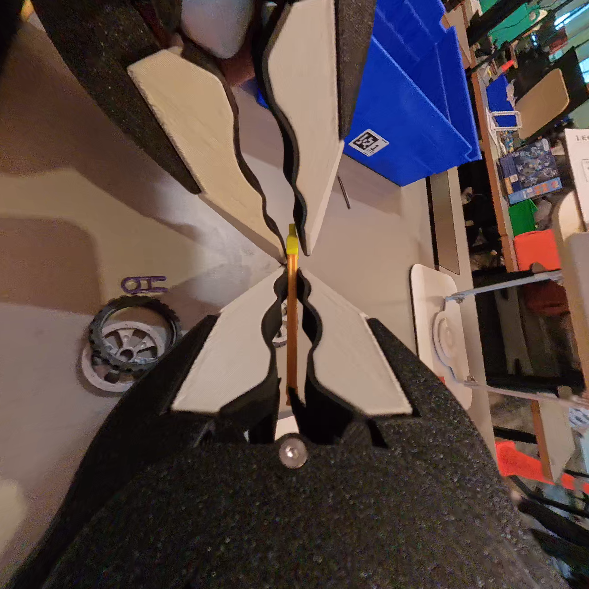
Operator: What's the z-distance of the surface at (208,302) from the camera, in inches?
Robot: 7.1 inches
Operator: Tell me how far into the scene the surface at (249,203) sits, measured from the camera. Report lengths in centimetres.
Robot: 11.1 centimetres
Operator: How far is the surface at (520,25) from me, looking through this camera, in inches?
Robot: 64.8 inches
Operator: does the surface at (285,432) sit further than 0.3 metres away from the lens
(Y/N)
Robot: N
